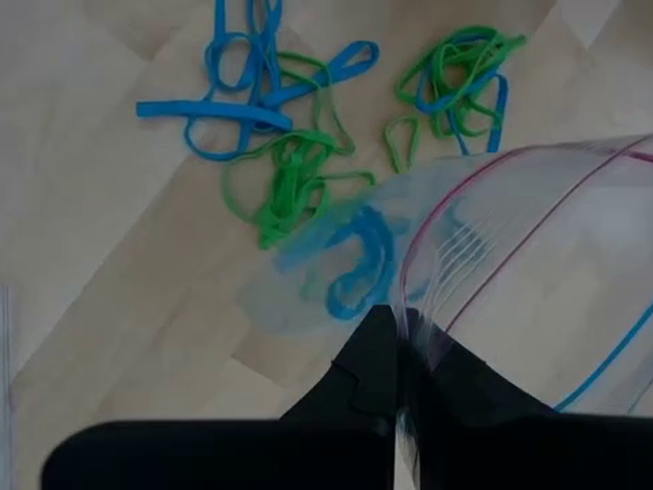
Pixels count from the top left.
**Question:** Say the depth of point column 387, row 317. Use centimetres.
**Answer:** 9.2 cm

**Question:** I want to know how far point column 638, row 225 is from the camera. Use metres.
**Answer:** 0.347 m

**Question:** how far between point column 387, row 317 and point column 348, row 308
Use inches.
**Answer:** 7.2 in

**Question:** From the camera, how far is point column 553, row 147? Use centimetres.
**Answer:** 31.6 cm

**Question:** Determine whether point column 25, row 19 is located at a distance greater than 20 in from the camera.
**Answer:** nope

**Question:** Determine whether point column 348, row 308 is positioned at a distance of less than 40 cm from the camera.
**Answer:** yep

